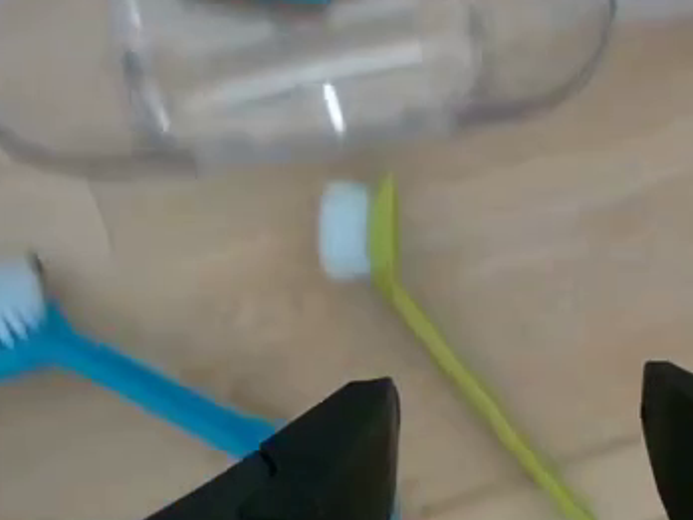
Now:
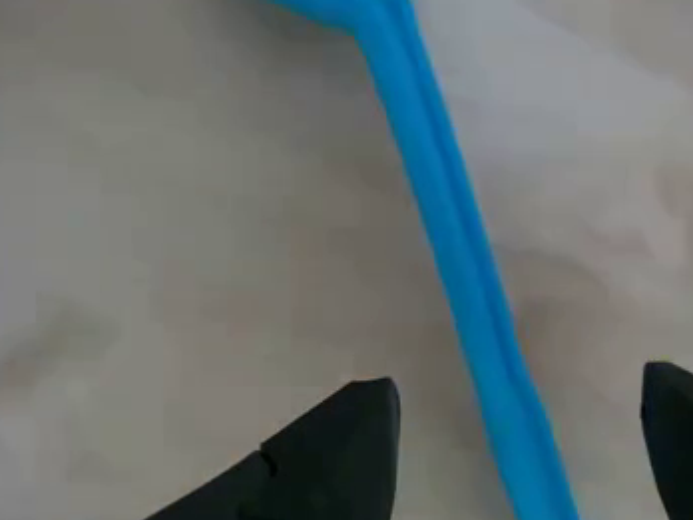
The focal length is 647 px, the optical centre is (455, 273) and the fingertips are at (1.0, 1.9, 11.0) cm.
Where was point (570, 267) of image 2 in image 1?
[236, 355]
